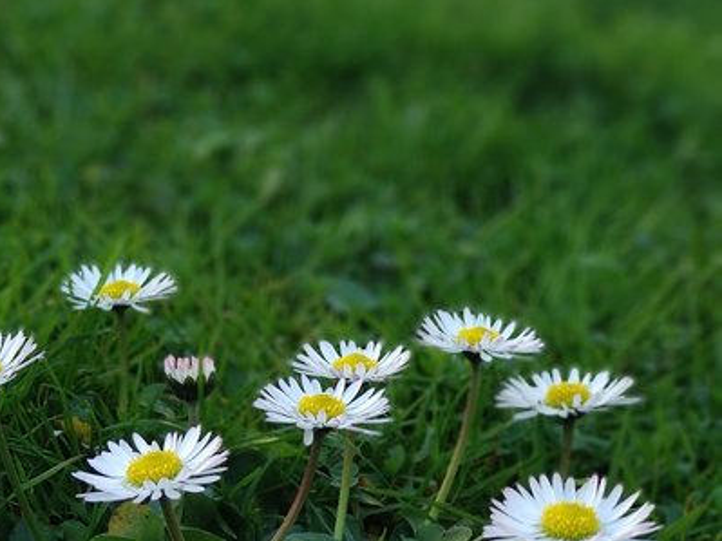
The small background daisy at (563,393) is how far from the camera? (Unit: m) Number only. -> 0.296
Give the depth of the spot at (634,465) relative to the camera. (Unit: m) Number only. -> 0.353
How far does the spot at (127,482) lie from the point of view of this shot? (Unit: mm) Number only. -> 274
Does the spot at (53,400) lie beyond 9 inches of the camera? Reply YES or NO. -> YES.
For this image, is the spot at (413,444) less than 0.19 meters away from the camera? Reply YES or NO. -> NO.
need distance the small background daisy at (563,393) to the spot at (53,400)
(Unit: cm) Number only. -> 7.8
